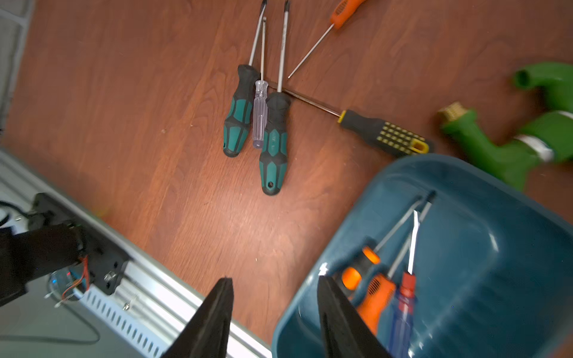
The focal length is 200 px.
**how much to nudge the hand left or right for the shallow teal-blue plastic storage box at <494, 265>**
Right: 20.9 cm

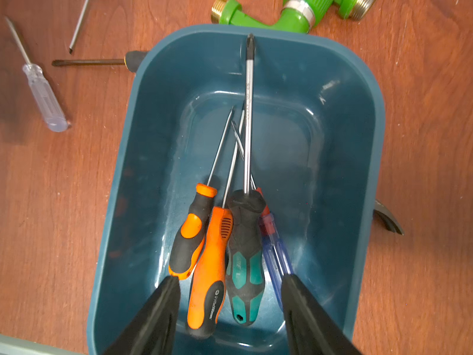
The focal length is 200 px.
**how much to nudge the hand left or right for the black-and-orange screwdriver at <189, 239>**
Left: 3.9 cm

